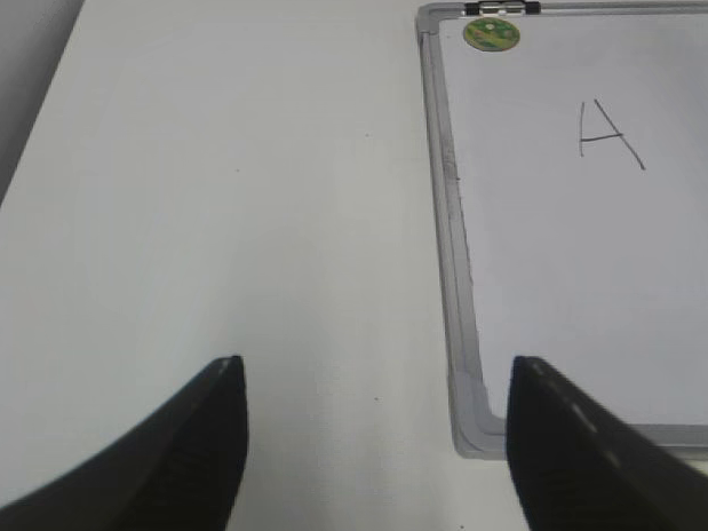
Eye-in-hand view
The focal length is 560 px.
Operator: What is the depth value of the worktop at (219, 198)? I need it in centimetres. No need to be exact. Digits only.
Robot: 48
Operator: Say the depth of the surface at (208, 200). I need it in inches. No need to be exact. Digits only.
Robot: 19
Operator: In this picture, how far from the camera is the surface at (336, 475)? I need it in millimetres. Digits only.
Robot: 346
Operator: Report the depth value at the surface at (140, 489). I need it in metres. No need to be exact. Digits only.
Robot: 0.07
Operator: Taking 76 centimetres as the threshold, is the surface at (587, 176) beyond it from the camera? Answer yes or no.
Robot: No.
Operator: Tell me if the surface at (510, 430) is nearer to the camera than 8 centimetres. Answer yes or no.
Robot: No.
